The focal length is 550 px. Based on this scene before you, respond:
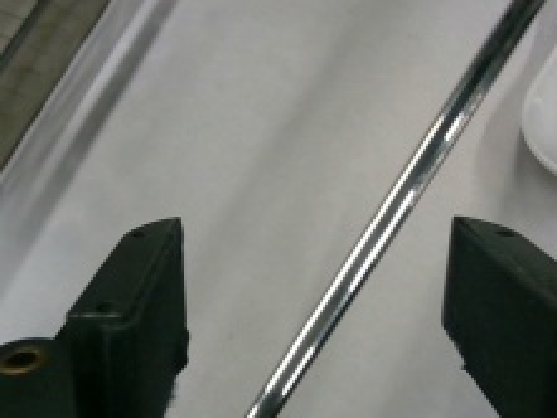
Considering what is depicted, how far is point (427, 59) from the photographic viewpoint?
205 mm

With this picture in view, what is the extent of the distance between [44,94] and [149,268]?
144 millimetres

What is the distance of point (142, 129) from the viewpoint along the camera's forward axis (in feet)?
0.65

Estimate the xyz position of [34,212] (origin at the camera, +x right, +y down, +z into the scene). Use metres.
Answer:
(-0.085, 0.001, 0.189)

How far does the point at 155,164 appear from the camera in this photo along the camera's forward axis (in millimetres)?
193

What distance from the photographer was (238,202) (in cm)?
18.7

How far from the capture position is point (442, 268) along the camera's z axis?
0.577 ft

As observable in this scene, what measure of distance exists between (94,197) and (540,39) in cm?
17.4

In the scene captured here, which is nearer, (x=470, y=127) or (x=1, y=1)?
(x=1, y=1)

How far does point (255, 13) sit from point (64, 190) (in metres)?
0.10

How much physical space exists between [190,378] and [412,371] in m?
0.07

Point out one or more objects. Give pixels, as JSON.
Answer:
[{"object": "rod", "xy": [369, 245]}]

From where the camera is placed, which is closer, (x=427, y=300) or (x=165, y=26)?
(x=427, y=300)

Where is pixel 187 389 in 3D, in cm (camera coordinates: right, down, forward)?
(-2.8, 5.5, 16.6)

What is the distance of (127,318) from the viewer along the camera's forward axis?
0.223 feet

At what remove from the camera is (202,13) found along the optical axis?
21.7 centimetres

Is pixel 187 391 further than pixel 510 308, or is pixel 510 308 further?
pixel 187 391

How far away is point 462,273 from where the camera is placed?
0.307ft
